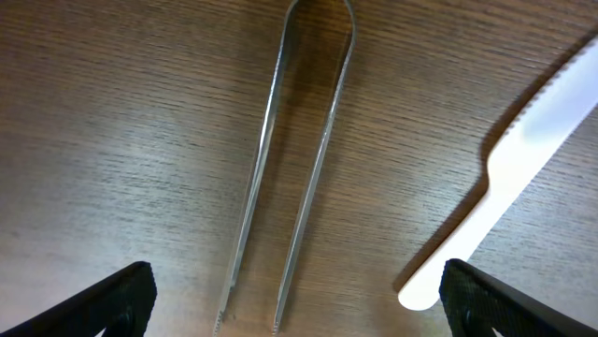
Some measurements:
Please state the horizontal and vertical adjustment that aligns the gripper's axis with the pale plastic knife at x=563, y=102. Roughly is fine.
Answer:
right by 0.10 m; up by 0.05 m
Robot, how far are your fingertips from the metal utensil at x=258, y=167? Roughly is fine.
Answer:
0.06 m
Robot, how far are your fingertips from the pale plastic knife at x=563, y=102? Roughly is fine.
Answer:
0.11 m
